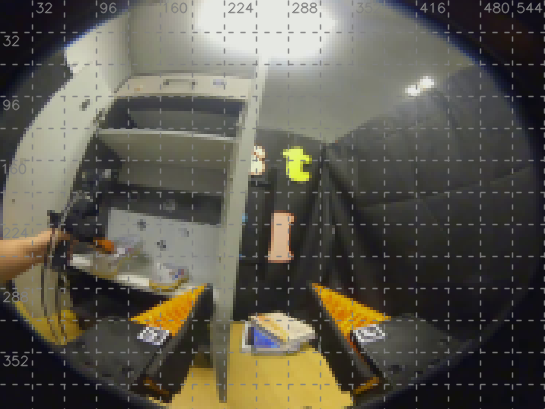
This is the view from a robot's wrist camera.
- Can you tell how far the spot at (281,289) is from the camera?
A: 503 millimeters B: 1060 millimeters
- B
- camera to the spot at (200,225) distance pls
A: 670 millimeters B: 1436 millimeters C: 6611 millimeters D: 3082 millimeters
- A
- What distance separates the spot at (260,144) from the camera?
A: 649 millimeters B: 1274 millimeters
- B
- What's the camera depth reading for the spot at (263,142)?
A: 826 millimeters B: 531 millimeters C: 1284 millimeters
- C
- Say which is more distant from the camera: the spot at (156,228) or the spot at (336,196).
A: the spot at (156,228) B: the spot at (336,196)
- B
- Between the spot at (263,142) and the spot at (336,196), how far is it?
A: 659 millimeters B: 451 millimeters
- A
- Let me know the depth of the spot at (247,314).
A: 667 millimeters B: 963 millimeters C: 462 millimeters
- B
